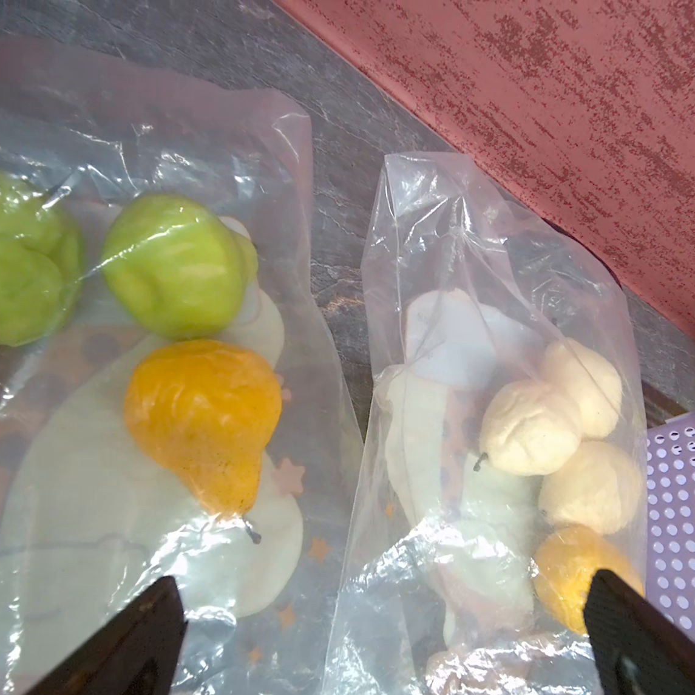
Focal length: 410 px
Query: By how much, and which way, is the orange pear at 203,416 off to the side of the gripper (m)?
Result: Left 0.085 m.
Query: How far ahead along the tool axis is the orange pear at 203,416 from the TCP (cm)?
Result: 9.8 cm.
